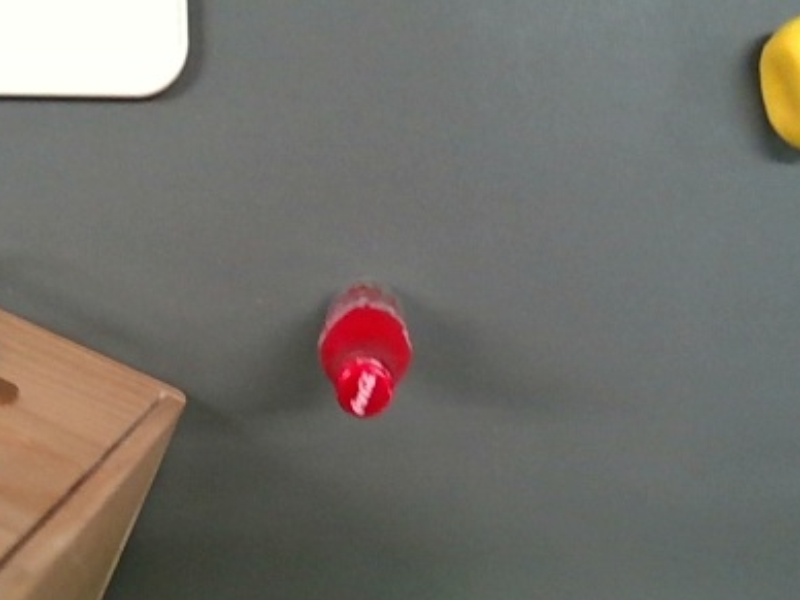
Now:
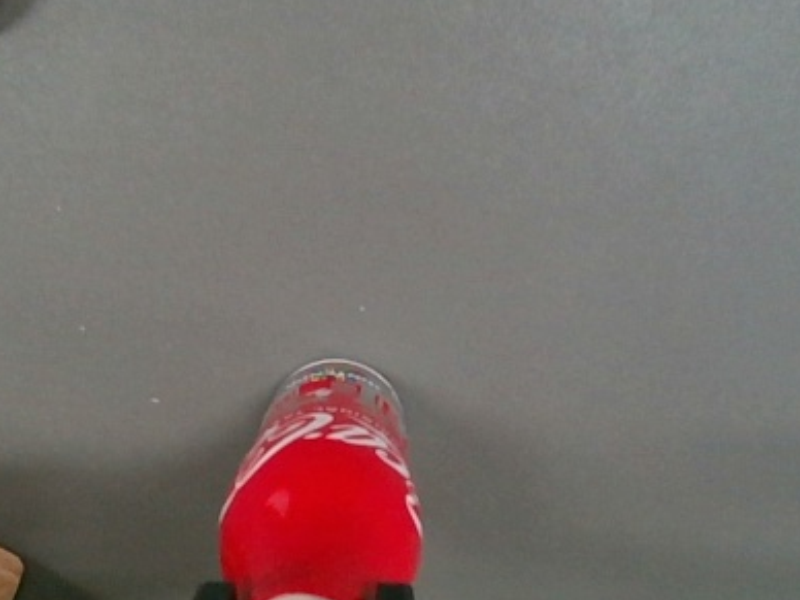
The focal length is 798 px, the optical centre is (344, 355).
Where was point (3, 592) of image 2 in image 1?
[178, 408]
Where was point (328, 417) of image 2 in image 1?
[366, 299]
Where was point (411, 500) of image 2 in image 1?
[401, 332]
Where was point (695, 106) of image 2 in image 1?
[560, 134]
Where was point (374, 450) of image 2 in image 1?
[384, 311]
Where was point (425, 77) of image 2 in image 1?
[410, 119]
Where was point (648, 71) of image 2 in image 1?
[534, 115]
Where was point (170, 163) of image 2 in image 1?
[269, 168]
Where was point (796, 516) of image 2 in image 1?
[624, 365]
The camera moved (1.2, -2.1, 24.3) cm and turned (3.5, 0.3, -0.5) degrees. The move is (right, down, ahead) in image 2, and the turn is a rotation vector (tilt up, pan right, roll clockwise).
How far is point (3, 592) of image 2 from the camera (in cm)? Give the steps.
In image 1: (178, 408)
Lens distortion: small
Without the rotation = (178, 408) rotated by (-3.5, -0.3, 0.5) degrees = (172, 456)
Disparity in x = 172 - 3 = 169 px
Pixels from centre = 172 - 344 = -172 px
Depth = (focal length * move right - pixels from centre * move ahead) / disparity = (798 * 1.2 - (-172) * 24.3) / 169 = (957.6 - (-4179.6)) / 169 = 5137.2 / 169 = 30.4 cm
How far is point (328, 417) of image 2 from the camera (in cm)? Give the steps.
In image 1: (366, 299)
Lens distortion: small
Without the rotation = (366, 299) rotated by (-3.5, -0.3, 0.5) degrees = (362, 348)
Disparity in y = 348 - 417 = -69 px
Pixels from centre = 348 - 355 = -7 px
Depth = (focal length * move down - pixels from centre * move ahead) / disparity = (798 * (-2.1) - (-7) * 24.3) / (-69) = (-1675.8 - (-170.1)) / (-69) = -1505.7 / (-69) = 21.8 cm
